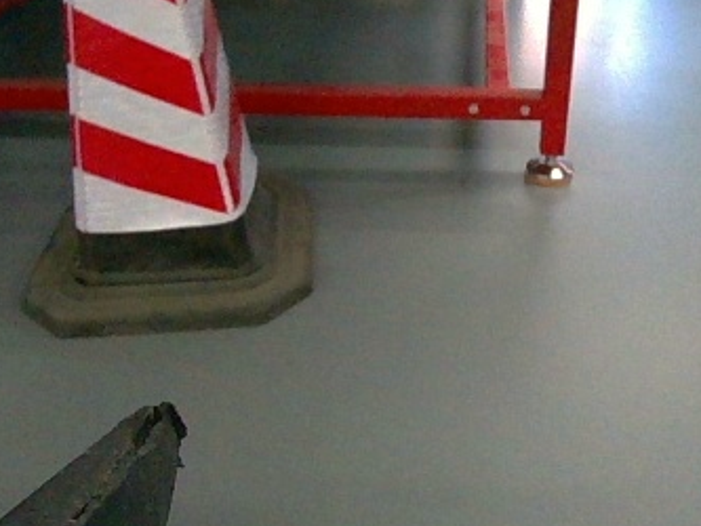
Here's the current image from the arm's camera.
[request] Check which of the spot at pixel (x=577, y=131) and the spot at pixel (x=217, y=64) is farther from the camera.
a: the spot at pixel (x=577, y=131) b: the spot at pixel (x=217, y=64)
[reply] a
[request] Which lies at a shorter distance from the camera: the spot at pixel (x=207, y=165) or the spot at pixel (x=156, y=419)?
a: the spot at pixel (x=207, y=165) b: the spot at pixel (x=156, y=419)
[reply] b
[request] What distance is the spot at pixel (x=102, y=228) from the camera at?
a: 166.6 cm b: 109.7 cm c: 253.1 cm d: 384.4 cm
[reply] b
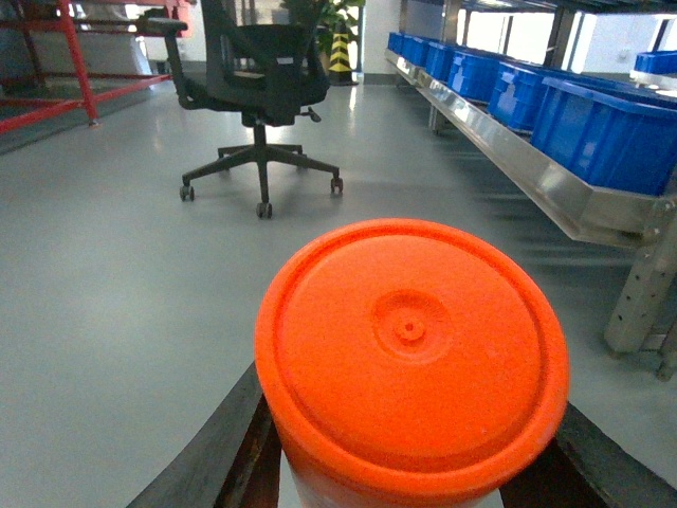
[request] What distance is the spot at pixel (x=360, y=278) from the camera at?
a: 13.7 cm b: 56.1 cm c: 6.8 cm d: 27.7 cm
[reply] c
